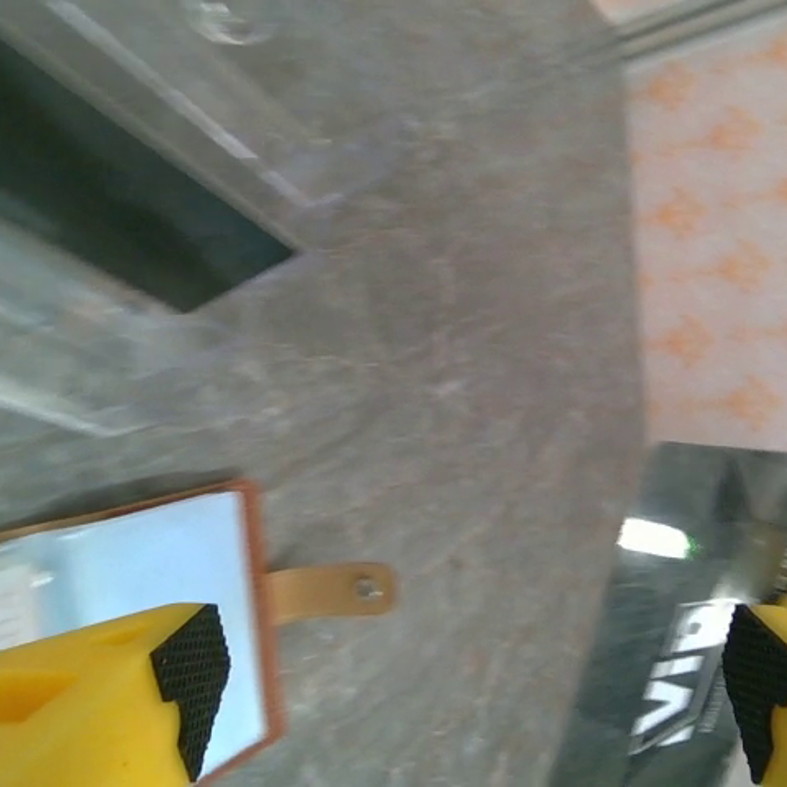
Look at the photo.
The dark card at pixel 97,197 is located 6 inches from the end effector's fingertips.
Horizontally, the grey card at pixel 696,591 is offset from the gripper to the right.
